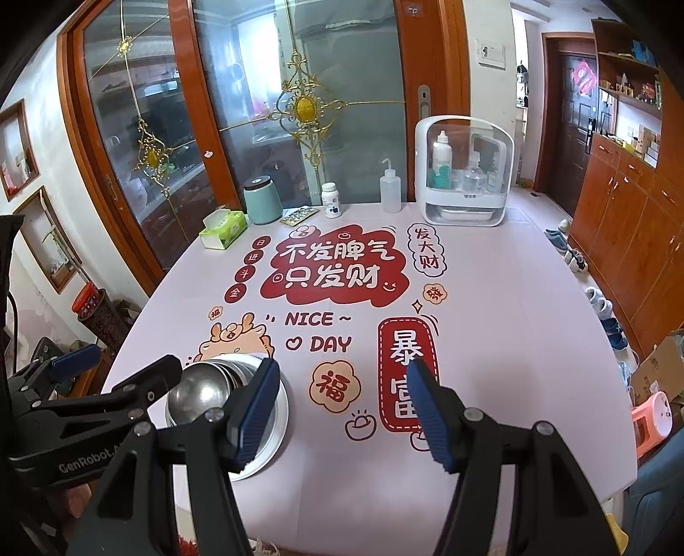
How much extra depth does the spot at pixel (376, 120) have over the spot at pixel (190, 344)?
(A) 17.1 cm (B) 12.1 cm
A
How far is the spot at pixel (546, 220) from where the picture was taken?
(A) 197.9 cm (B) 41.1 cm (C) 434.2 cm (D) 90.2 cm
A
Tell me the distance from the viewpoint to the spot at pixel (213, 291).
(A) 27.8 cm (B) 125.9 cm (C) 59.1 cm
C
